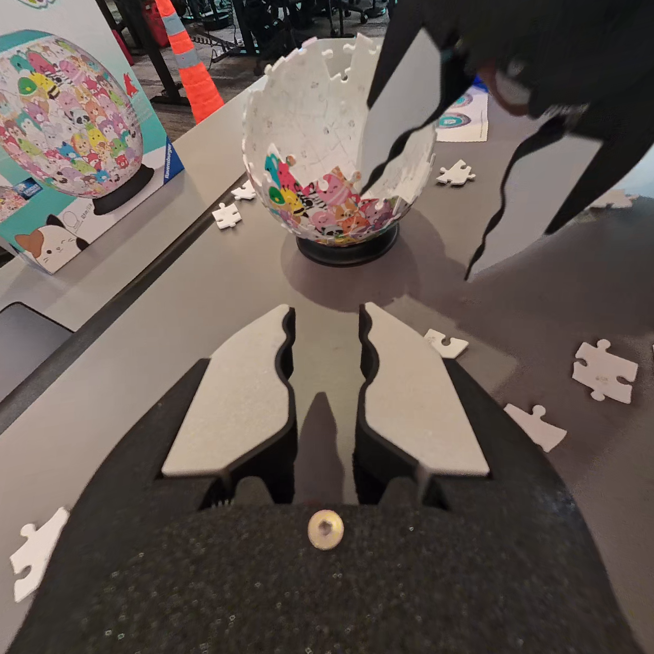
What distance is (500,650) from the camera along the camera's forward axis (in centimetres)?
3.7

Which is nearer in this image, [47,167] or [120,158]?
[47,167]

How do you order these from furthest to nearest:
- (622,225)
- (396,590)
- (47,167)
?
(47,167) > (622,225) > (396,590)

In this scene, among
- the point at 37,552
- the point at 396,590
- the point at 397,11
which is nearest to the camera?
the point at 396,590

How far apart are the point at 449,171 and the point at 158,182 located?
0.322 meters

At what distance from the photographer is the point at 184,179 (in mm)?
349

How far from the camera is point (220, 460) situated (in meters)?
0.064

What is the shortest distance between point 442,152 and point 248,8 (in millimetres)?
3420

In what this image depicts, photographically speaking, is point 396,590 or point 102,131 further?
point 102,131

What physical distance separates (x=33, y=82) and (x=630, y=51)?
1.216 ft

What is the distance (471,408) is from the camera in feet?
0.247

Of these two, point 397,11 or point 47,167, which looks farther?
point 47,167

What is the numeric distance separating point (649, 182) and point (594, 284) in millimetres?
135

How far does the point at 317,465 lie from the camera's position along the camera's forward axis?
0.519 feet

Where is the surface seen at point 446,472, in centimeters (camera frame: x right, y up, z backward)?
(2.6, -3.1, -6.1)

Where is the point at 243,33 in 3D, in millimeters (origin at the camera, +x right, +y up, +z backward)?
(-743, 2616, -2608)

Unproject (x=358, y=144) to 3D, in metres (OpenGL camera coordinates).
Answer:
(0.027, 0.153, -0.245)

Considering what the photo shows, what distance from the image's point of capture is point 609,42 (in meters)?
0.089

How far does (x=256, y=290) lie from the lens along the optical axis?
0.776ft

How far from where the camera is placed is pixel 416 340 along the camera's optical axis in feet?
0.331

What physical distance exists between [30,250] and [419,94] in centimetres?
33.5

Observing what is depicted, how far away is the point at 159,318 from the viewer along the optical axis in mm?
234

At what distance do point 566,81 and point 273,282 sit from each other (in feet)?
0.637
